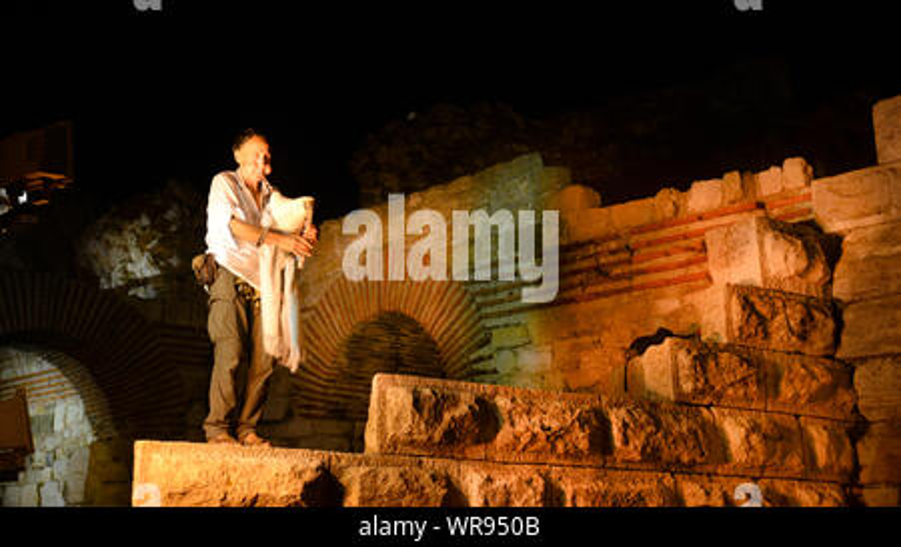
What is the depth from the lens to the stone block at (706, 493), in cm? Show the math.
Edges: (675, 478), (746, 481)
Real size across the view ~ 33.9 cm
Size in pixels = sqrt((746 - 675)**2 + (481 - 478)**2) = 71 px
Focal length ~ 900 px
Distance from the camera = focal length * real size / size in pixels = 900 * 33.9 / 71 = 429.7 cm
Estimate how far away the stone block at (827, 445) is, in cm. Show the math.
Edges: (826, 419), (826, 478)
Real size across the view ~ 31.5 cm
Size in pixels = 478 - 419 = 59 px
Distance from the camera = focal length * real size / size in pixels = 900 * 31.5 / 59 = 480.5 cm
